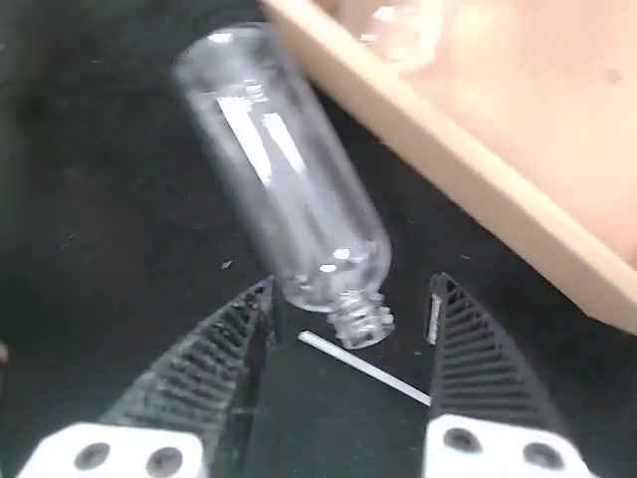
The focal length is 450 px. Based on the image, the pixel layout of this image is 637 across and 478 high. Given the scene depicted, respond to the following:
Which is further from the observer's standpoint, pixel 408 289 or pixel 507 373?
pixel 408 289

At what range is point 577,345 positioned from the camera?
7.00 inches

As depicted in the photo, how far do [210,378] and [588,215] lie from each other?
15.3 cm

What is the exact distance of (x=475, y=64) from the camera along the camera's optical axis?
0.174 meters

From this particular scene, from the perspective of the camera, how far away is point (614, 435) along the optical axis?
0.178 m

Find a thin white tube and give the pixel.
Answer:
[363,365]

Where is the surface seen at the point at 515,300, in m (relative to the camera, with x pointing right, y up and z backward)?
(0.080, -0.026, -0.178)

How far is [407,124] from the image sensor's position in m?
0.128

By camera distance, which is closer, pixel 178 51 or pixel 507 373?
pixel 507 373

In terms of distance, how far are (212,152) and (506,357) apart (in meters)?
0.130

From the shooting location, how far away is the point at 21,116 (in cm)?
18.3

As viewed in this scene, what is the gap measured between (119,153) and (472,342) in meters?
0.150

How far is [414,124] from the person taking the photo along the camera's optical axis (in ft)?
0.403

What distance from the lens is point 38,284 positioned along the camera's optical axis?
18.4cm

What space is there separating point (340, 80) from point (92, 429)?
0.371ft

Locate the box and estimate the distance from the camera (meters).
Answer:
(468, 179), 0.132 meters

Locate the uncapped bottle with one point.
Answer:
(289, 189)

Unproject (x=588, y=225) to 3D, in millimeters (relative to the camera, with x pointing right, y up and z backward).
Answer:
(105, 3, -173)

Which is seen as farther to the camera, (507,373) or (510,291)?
(510,291)

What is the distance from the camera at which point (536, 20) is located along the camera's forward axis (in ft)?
0.566
